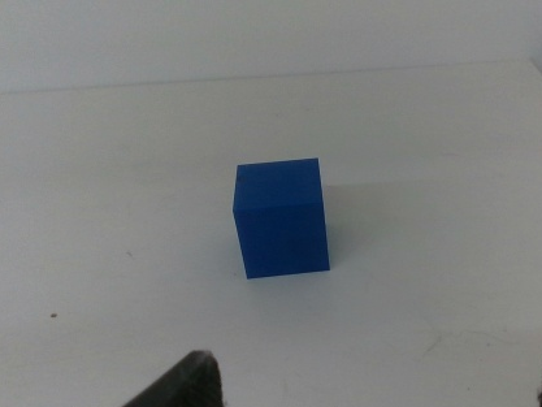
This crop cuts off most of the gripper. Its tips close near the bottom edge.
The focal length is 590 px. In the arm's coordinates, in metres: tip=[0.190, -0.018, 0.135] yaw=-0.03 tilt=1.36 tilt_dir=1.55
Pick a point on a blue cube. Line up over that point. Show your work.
Blue cube: at (281, 216)
Spot straight below the gripper: below the image
Error right in the image ≈ -0.048 m
Error up in the image ≈ 0.201 m
Image right, in the arm's axes = (cos(yaw), sin(yaw)) = (cos(-0.03), sin(-0.03)) = (1.000, -0.030)
Image up, in the arm's axes = (-sin(yaw), cos(yaw)) = (0.030, 1.000)
Move = error right × image right + error up × image up = -0.048 × (1.000, -0.030) + 0.201 × (0.030, 1.000) = (-0.042, 0.202) m
New position = tip + move = (0.190, -0.018) + (-0.042, 0.202) = (0.148, 0.184) m
Distance to move = √((-0.042)² + 0.202²) = 0.206 m
Lined up before the move (within 0.02 m)? 0.206 ≥ 0.02, so no
